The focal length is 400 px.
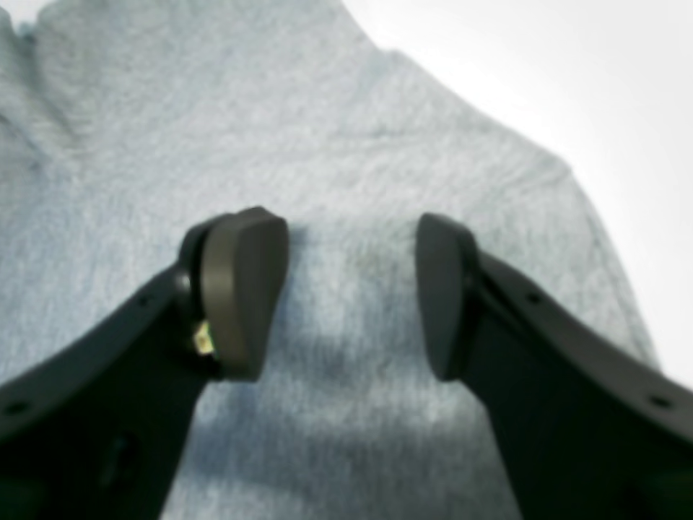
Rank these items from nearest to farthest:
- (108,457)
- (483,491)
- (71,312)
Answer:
(108,457) → (483,491) → (71,312)

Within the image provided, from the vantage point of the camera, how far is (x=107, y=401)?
0.062 meters

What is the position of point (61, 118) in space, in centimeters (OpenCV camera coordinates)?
(-13.7, -6.8, 18.8)

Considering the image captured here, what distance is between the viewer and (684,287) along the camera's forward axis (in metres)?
0.118

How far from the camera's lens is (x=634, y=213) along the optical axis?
125 millimetres

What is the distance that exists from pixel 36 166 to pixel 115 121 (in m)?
0.048

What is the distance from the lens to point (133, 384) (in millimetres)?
67

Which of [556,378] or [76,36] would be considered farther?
[76,36]

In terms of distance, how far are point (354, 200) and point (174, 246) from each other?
77 millimetres

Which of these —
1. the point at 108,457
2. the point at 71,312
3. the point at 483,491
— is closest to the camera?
the point at 108,457

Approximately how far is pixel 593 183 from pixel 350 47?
105 mm

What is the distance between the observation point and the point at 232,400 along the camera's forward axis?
14.2 cm

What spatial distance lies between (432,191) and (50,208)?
17.3 cm

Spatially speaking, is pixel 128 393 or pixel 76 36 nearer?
pixel 128 393

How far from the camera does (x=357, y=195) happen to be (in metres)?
0.147

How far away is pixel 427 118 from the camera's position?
145 millimetres

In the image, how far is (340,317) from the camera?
0.139 m

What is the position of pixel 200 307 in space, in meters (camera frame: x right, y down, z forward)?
(-0.031, 0.010, 0.083)

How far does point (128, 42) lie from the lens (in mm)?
193

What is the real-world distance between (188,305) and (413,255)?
0.079 meters

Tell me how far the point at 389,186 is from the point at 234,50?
3.87 inches

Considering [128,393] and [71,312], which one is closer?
[128,393]

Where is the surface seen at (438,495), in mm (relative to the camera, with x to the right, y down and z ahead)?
(28, 72, 121)
